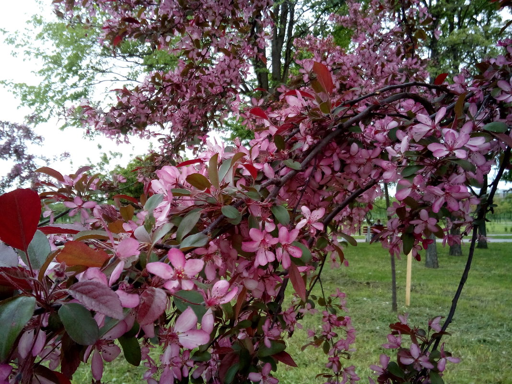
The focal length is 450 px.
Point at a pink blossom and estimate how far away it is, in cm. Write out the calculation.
Position in the image: (178, 271)
Edges: (145, 268), (200, 271)
Size in pixels = sqrt((200 - 145)^2 + (271 - 268)^2) = 55 px
Physical size ≈ 4.3 cm
Depth = focal length * physical size / size in pixels = 450 * 4.3 / 55 = 35.2 cm
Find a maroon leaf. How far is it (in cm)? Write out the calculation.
Position in the image: (98, 298)
Edges: (73, 285), (123, 315)
Size in pixels = sqrt((123 - 73)^2 + (315 - 285)^2) = 58 px
Physical size ≈ 4.2 cm
Depth = focal length * physical size / size in pixels = 450 * 4.2 / 58 = 32.6 cm
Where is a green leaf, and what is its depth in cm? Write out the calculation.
Position in the image: (79, 323)
Edges: (63, 304), (94, 343)
Size in pixels = sqrt((94 - 63)^2 + (343 - 304)^2) = 50 px
Physical size ≈ 3.4 cm
Depth = focal length * physical size / size in pixels = 450 * 3.4 / 50 = 30.6 cm
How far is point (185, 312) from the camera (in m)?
0.354
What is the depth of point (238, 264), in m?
0.494
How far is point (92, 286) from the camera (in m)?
0.316
